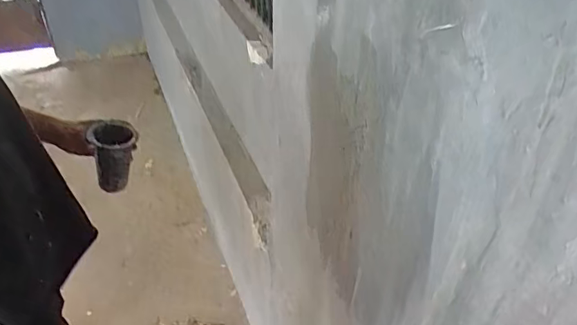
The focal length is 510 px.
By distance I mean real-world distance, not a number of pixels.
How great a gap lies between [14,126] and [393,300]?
25.29 inches

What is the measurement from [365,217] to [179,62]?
1.542 m

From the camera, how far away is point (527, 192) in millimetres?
385

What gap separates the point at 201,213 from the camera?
2109 mm

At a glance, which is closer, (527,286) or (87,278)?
(527,286)

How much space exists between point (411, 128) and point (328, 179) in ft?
0.898

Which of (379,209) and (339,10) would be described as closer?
(379,209)

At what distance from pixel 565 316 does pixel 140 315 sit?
168.1 centimetres

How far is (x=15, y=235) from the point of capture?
768mm

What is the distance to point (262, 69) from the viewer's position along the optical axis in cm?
120.0

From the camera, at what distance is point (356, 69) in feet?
2.096

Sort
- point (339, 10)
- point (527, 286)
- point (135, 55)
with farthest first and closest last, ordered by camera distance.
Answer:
point (135, 55) → point (339, 10) → point (527, 286)

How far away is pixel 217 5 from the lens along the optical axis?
1.441 meters

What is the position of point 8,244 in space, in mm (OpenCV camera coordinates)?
(-415, 121, 748)

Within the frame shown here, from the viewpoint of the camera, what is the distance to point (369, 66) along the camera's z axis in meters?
0.616

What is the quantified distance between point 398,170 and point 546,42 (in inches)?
11.04

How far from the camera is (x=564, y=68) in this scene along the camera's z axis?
1.091ft

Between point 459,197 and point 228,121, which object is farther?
point 228,121

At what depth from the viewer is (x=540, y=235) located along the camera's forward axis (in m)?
0.384

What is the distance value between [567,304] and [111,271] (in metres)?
1.871

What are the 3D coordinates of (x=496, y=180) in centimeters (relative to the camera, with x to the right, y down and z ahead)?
(17.1, 1.5, 41.7)

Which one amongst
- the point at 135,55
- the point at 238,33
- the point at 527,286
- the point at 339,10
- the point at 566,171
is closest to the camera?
the point at 566,171

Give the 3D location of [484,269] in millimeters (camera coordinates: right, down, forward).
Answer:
(176, 96, 455)
